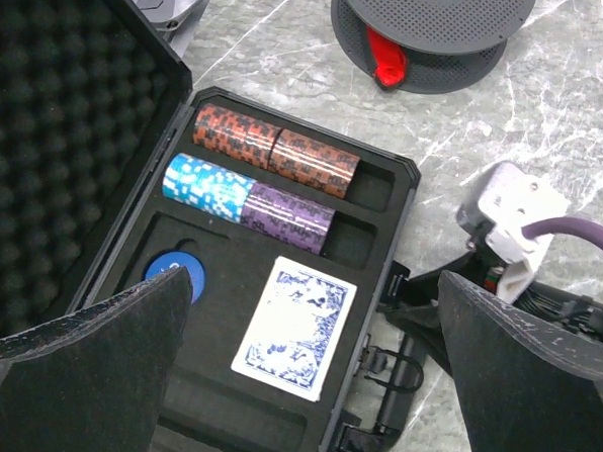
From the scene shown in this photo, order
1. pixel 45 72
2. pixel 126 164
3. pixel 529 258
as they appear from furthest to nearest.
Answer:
pixel 126 164, pixel 45 72, pixel 529 258

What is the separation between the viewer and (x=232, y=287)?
0.339m

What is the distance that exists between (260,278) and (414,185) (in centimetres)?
15.2

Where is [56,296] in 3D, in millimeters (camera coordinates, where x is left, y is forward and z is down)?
(186, 343, 54)

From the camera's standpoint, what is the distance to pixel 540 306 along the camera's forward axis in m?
0.254

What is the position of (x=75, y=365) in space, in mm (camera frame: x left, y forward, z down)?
(43, 86, 27)

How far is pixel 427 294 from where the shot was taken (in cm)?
34.9

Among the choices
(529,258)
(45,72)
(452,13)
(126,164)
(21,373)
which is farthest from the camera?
(452,13)

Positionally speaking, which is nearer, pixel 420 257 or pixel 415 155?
pixel 420 257

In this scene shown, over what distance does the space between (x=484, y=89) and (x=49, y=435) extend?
0.479 metres

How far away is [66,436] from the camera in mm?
83

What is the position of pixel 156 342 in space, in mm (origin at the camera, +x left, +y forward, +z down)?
(40, 124, 33)

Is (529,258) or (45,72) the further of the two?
(45,72)

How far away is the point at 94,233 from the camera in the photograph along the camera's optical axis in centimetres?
35.7

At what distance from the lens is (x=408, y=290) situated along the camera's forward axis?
35.6 cm

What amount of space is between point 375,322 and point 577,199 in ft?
0.803

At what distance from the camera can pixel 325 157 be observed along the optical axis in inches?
14.03

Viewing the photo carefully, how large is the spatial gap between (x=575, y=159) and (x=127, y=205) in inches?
16.97

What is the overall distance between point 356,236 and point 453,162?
14.6 cm

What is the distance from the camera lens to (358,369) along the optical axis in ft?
1.103

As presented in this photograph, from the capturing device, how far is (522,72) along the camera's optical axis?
0.459 metres

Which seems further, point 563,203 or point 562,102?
point 562,102

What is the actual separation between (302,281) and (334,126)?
178mm
